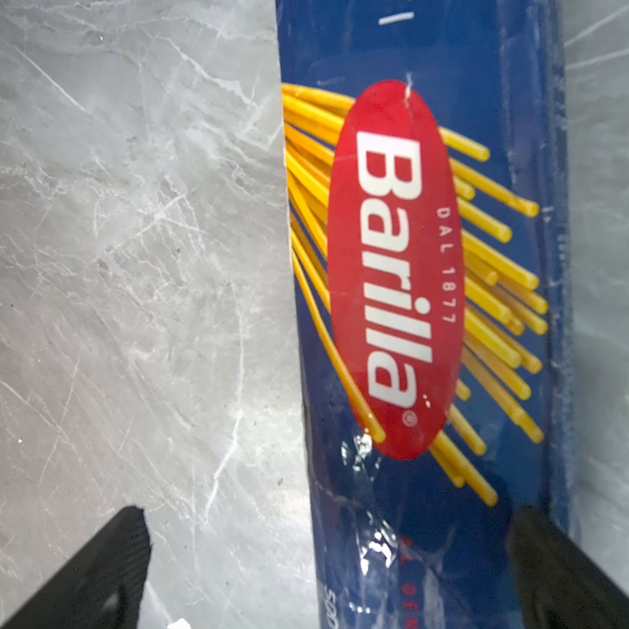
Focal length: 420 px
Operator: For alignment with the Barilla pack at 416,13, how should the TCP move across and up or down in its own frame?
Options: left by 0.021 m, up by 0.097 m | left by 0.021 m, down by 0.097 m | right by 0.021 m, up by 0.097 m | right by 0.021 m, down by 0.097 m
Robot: right by 0.021 m, up by 0.097 m
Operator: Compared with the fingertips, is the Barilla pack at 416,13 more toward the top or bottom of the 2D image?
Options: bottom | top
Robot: top
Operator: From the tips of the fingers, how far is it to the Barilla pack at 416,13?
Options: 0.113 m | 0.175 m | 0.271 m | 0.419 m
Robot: 0.113 m
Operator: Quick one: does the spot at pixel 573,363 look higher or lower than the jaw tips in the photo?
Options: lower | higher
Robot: higher
